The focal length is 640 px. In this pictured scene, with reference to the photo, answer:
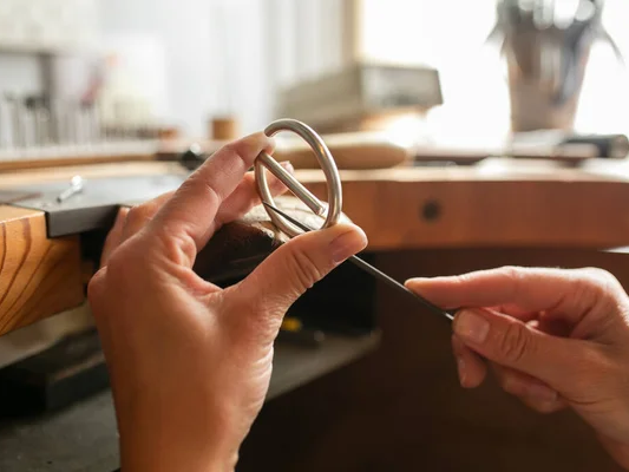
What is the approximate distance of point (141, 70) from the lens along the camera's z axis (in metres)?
1.51

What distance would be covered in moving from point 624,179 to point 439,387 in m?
0.39

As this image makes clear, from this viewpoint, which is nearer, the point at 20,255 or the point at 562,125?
the point at 20,255

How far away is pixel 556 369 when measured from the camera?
0.45 metres

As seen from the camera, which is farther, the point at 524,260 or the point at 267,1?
the point at 267,1

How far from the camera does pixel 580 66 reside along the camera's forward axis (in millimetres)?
1241

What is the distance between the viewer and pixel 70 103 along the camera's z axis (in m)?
1.32

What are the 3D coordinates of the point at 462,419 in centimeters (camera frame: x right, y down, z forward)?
(20, 25, 86)

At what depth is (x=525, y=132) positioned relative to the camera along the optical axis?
1.24 meters

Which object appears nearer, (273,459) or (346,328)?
(346,328)

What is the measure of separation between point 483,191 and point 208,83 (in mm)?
1346

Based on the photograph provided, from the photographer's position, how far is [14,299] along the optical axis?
1.22 feet

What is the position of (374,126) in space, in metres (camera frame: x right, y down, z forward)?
(0.10, -0.18, 1.07)

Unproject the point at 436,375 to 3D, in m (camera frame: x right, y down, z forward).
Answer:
(0.17, 0.19, 0.87)

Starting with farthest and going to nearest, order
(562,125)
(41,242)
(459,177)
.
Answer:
(562,125), (459,177), (41,242)

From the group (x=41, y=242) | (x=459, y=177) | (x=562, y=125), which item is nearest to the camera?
(x=41, y=242)

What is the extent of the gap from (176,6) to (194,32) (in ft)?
0.27

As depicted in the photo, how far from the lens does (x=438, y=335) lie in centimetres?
86

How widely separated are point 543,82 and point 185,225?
104 cm

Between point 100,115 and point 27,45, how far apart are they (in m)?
0.20

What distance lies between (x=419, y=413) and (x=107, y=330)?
65cm

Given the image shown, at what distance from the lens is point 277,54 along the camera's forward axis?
1893 millimetres

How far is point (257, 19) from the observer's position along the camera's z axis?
6.19ft
